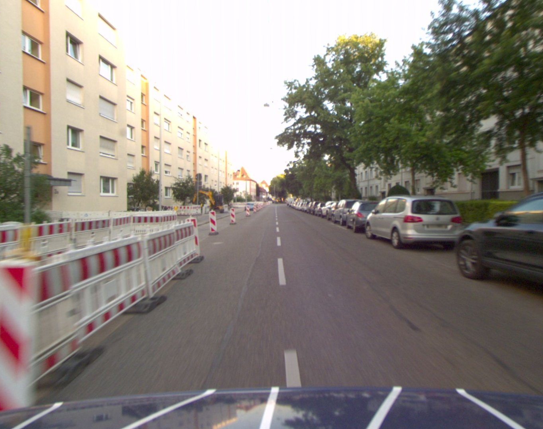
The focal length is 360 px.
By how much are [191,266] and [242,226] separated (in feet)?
51.6

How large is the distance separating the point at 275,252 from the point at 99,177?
17.9 meters

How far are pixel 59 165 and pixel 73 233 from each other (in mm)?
12730

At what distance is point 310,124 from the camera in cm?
3970

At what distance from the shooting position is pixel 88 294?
4.22m

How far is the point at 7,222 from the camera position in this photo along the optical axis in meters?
13.3

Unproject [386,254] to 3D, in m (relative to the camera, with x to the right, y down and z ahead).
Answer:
(3.47, 1.20, 10.88)

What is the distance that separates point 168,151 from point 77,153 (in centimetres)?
2299

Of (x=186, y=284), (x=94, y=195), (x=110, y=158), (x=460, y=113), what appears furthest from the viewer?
(x=110, y=158)

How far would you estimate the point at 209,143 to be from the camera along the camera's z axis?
210 feet

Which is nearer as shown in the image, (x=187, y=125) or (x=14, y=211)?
(x=14, y=211)

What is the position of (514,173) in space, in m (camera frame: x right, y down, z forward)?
(17.94, -3.00, 26.37)

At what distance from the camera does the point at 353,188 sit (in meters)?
41.9

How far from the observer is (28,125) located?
18.6 metres

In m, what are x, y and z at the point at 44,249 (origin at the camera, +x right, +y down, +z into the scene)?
(-5.63, 0.88, 9.06)

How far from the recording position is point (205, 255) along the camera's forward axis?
39.2ft

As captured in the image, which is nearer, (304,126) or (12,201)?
(12,201)

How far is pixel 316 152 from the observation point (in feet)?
130

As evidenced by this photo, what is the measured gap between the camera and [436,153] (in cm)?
2215

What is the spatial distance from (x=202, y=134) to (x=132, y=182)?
26.8 metres

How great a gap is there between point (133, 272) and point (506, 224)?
586cm

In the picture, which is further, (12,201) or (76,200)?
(76,200)

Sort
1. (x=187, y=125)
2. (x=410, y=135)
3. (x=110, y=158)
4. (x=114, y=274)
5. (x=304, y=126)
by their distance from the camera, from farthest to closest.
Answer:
(x=187, y=125) > (x=304, y=126) > (x=110, y=158) > (x=410, y=135) > (x=114, y=274)
